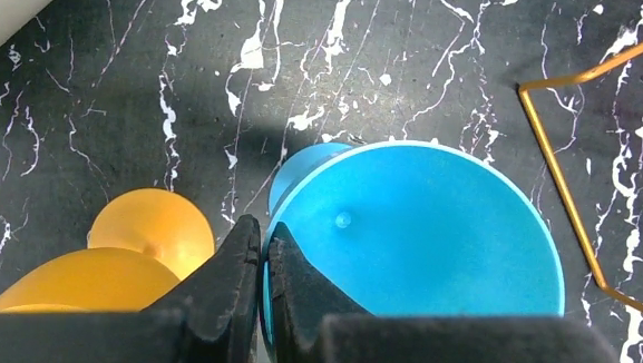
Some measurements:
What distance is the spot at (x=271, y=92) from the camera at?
The spot at (x=271, y=92) sits about 11.0 in away.

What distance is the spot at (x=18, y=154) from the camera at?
The spot at (x=18, y=154) sits about 10.3 in away.

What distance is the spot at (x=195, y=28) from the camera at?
The spot at (x=195, y=28) sits about 10.5 in away.

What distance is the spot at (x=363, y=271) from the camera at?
The spot at (x=363, y=271) sits about 7.3 in away.

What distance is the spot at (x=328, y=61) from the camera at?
The spot at (x=328, y=61) sits about 11.1 in away.

